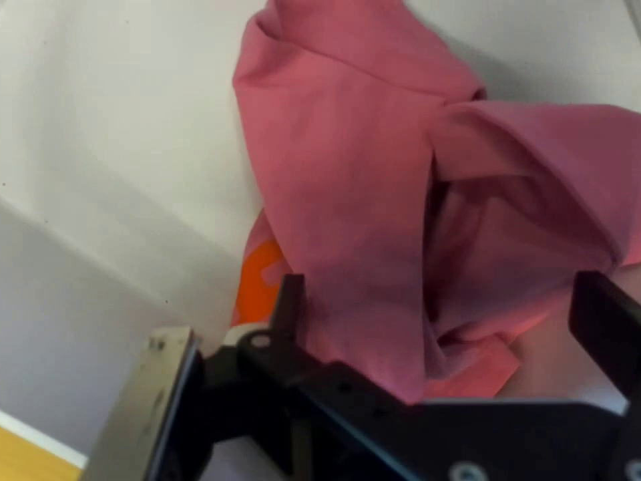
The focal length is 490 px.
> The bin at pixel (93, 100) is further than the spot at pixel (553, 411) by how much?
A) 226 mm
B) 127 mm
B
> The spot at pixel (129, 242) and the spot at pixel (22, 282): which is further from the camera?
A) the spot at pixel (22, 282)
B) the spot at pixel (129, 242)
B
> What distance is the spot at pixel (59, 271) from the camera at?
A) 404 mm
B) 209 mm
B
> the depth at the spot at pixel (90, 82)?
A) 209 mm
B) 54 mm
C) 106 mm
A
> I'm wondering how far the spot at pixel (22, 282) is from the bin at pixel (93, 100).
A) 132 mm
B) 78 mm
C) 223 mm
B
